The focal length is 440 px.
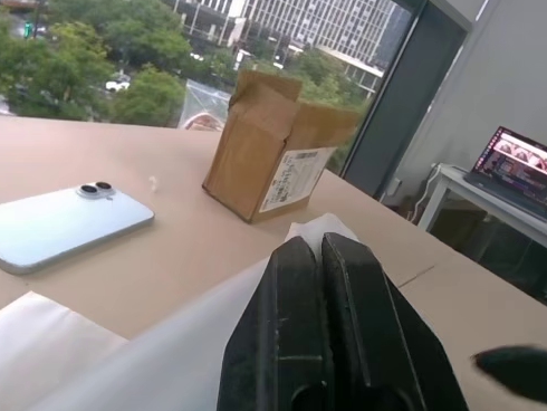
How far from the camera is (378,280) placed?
0.240 ft

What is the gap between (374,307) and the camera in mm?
67

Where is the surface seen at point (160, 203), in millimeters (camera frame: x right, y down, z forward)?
(-108, -1, 420)

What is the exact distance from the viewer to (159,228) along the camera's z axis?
0.383 m

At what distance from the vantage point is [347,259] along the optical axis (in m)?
0.079

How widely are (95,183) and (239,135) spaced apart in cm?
15.3

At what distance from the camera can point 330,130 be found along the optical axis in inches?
19.69

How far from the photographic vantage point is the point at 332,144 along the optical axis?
1.731 ft

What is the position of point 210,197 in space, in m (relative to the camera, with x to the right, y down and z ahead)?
(-0.069, -0.009, 0.482)

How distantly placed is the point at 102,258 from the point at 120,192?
3.76 inches

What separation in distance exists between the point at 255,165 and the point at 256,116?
0.164 ft

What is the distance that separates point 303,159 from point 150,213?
0.183 m

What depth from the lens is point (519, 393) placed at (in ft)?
0.700

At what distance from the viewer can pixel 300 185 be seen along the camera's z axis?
0.524 m

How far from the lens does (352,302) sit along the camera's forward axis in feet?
0.221

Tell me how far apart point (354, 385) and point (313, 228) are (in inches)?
1.98

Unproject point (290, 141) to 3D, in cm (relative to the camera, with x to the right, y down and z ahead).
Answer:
(1.6, -6.2, 44.0)
